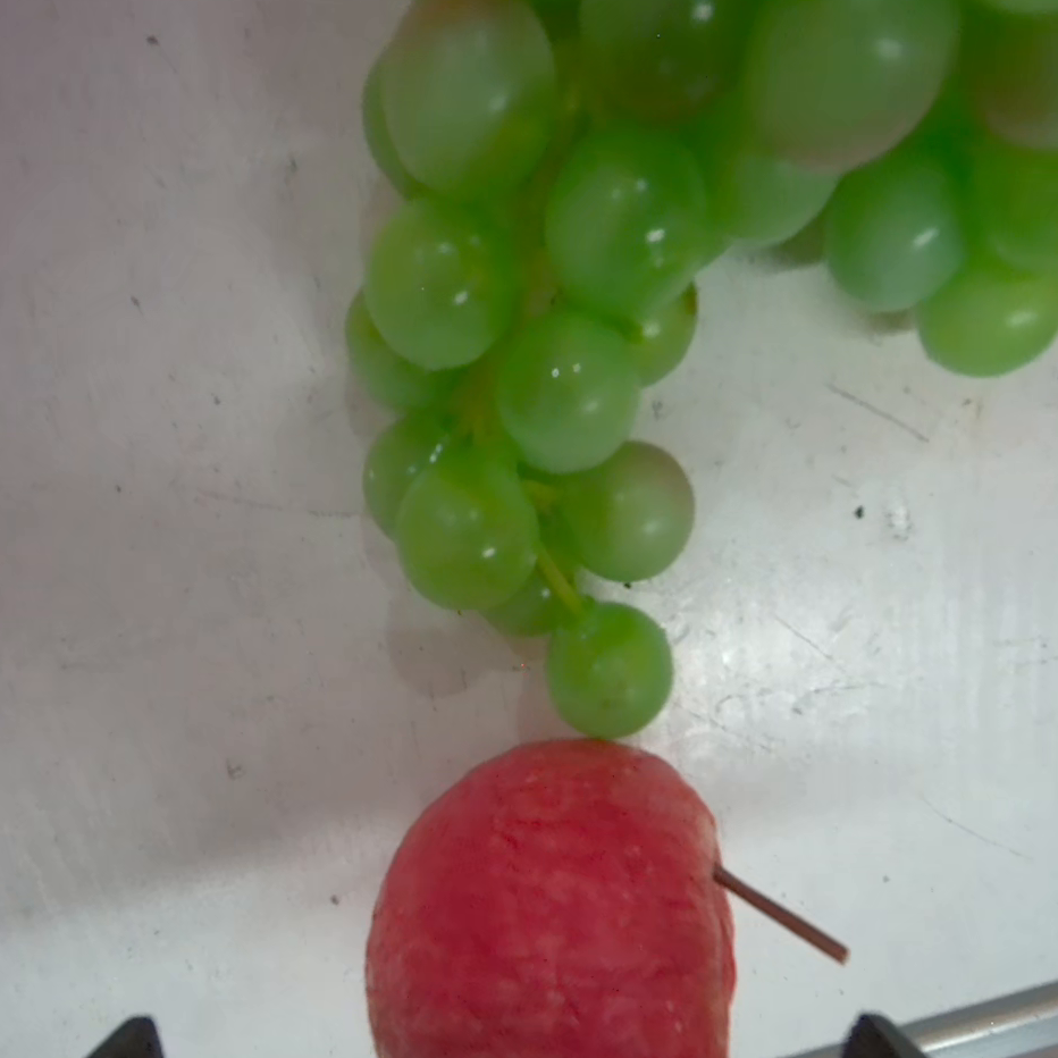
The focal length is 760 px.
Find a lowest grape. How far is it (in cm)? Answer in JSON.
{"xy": [609, 683], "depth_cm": 10.8}
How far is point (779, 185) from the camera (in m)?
0.08
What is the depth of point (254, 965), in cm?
14.0
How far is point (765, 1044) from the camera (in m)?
0.16
